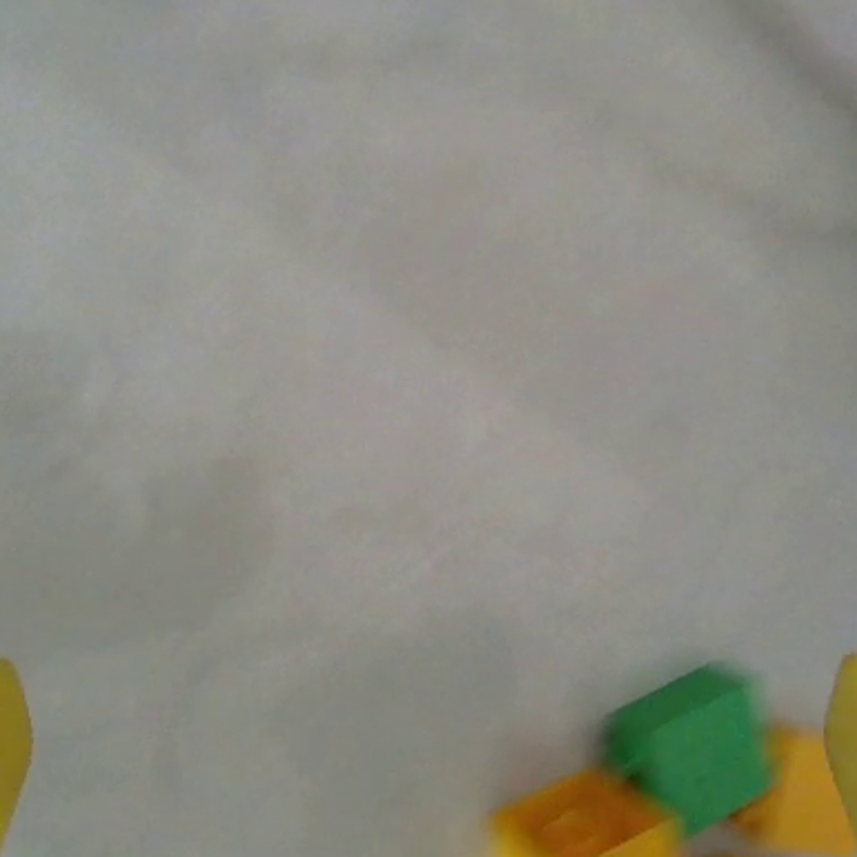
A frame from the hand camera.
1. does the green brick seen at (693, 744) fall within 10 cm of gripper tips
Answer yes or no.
No
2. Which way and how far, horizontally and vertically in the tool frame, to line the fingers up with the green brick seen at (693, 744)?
Right 6.9 cm, down 10.9 cm
